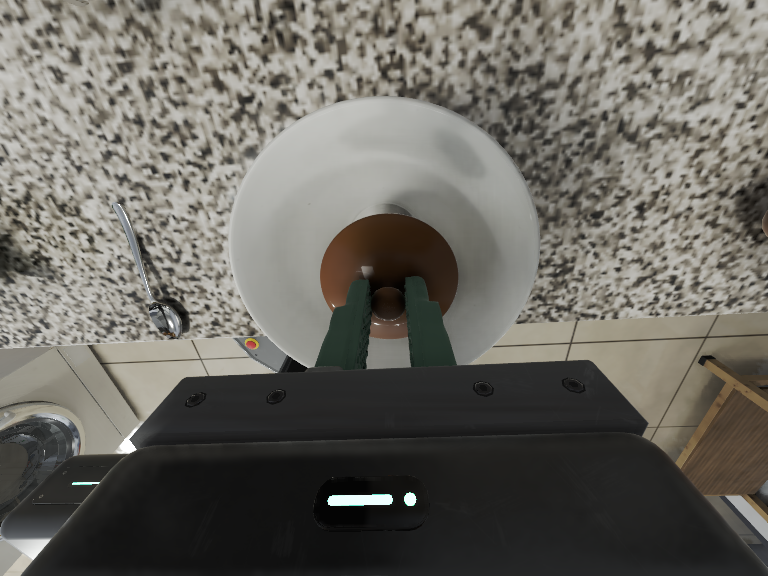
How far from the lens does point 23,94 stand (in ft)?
0.695

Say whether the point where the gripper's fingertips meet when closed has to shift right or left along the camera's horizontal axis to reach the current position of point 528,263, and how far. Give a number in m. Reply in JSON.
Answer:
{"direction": "right", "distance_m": 0.086}

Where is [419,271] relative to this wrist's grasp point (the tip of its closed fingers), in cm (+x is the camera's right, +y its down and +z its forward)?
(1.8, -1.2, -0.2)

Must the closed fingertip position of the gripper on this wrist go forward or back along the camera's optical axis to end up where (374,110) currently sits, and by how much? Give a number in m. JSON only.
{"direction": "back", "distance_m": 0.022}

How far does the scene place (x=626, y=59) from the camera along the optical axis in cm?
19.4

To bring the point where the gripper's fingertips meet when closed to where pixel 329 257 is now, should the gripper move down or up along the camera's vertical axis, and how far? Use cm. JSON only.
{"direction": "up", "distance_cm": 2.1}

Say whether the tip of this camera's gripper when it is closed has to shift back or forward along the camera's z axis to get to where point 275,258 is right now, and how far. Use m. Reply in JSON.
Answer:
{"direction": "forward", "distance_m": 0.036}

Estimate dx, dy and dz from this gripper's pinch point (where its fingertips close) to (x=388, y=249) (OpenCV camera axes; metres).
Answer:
(0.000, -0.024, -0.006)

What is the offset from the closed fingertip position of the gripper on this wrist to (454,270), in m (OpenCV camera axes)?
(0.040, -0.014, 0.006)

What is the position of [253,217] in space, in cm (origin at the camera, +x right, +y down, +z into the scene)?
(-7.9, -4.3, 17.3)

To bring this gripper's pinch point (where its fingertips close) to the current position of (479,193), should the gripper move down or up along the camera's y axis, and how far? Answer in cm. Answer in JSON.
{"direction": "up", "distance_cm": 6.2}

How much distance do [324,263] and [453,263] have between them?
7.7 cm

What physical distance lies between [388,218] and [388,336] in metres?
0.079

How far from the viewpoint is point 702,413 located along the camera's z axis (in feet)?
4.703

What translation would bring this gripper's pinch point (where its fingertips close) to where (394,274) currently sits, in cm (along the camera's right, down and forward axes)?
(0.4, -1.1, -0.3)

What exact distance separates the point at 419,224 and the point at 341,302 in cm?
6.7

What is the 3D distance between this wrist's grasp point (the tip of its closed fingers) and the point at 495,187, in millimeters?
87

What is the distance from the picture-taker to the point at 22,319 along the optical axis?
0.306 m

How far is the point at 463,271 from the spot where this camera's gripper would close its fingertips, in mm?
83

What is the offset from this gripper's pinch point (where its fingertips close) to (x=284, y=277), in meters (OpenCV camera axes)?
(-0.075, -0.011, 0.045)
